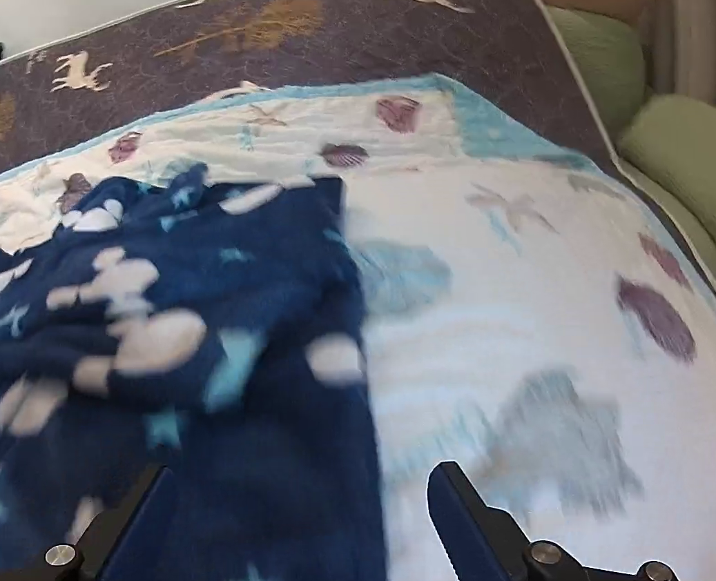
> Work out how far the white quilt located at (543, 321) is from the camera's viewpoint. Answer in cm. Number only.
29.0
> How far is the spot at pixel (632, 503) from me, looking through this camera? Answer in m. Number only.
0.174
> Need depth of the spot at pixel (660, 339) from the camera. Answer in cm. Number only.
31.5
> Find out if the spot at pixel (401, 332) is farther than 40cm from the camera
no
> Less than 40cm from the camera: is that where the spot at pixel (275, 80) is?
no
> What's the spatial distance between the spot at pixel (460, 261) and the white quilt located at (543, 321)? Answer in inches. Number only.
3.4
